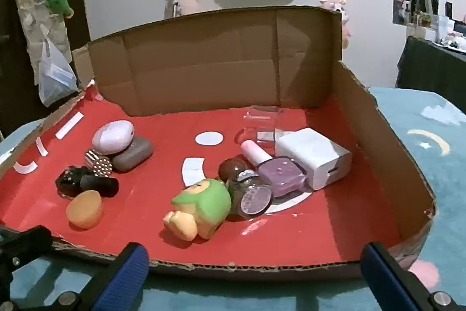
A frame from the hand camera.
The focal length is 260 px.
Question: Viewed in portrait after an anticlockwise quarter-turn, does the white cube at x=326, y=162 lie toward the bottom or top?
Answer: top

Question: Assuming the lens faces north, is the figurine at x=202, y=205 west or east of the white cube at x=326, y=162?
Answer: west

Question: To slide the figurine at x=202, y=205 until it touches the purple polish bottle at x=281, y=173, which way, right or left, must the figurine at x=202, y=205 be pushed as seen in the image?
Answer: right

